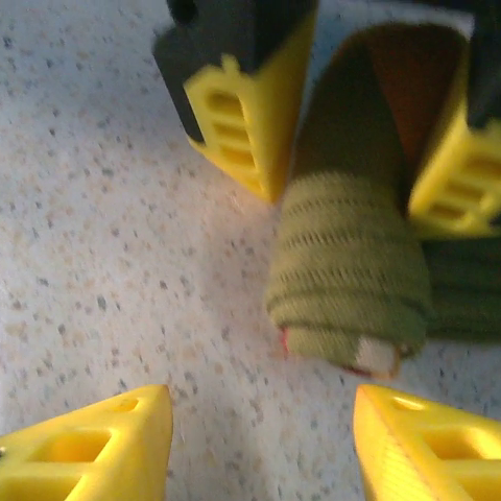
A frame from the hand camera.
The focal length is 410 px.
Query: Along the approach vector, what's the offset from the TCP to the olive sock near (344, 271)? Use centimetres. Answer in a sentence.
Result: Projected onto the approach axis, the distance from the fingertips to the olive sock near (344, 271) comes to 2.4 cm.
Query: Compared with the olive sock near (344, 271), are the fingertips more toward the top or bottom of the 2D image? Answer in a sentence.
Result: The fingertips are nearer the bottom of the 2D image than the olive sock near (344, 271).
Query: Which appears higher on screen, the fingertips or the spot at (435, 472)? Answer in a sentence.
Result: The fingertips are higher in the photo.
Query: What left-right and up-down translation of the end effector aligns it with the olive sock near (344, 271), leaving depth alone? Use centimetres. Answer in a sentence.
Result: Getting the TCP in line with the olive sock near (344, 271) takes 2.1 cm to the right and 2.2 cm up.
